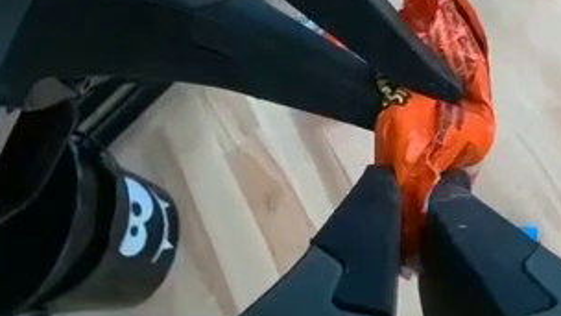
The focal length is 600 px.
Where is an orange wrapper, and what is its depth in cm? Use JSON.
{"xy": [432, 133], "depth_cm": 11.0}
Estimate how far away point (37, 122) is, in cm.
15.8
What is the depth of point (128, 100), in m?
0.586
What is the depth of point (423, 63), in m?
0.115
